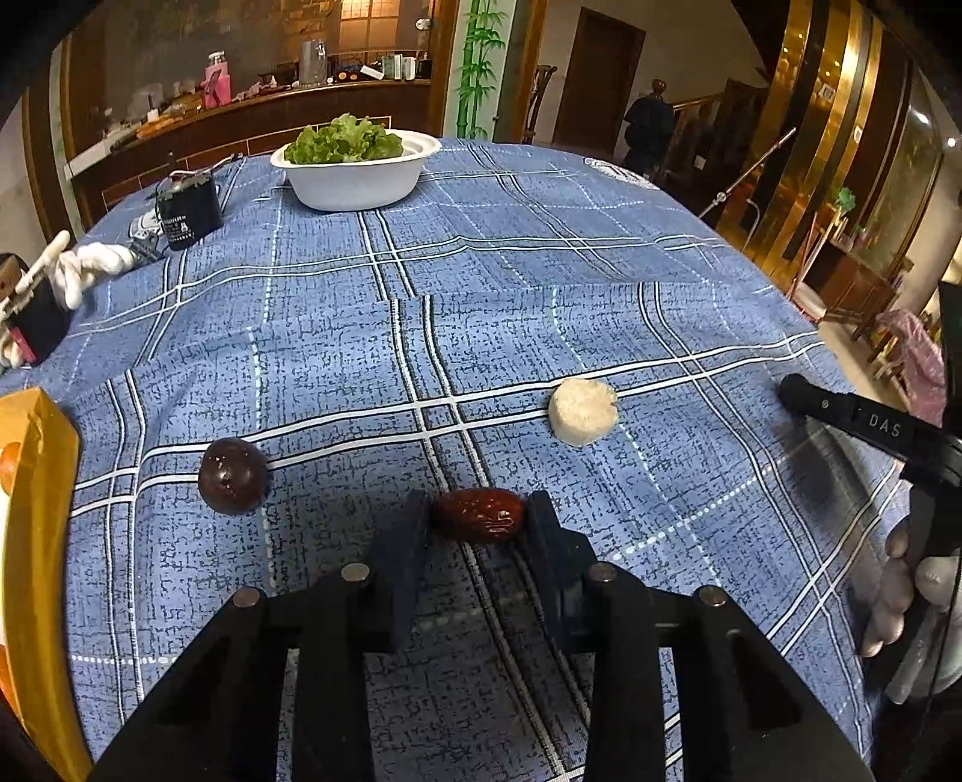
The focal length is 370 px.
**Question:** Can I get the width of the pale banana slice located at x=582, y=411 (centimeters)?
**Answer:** 3.0 cm

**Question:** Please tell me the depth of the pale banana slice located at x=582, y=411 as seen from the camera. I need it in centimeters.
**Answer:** 14.5 cm

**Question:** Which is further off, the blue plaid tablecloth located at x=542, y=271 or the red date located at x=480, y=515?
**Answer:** the blue plaid tablecloth

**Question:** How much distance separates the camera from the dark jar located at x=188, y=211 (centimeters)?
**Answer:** 20.1 cm

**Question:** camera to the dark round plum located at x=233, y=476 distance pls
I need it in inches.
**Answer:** 4.1 in

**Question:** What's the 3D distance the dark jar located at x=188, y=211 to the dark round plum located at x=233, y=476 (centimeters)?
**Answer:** 25.9 cm

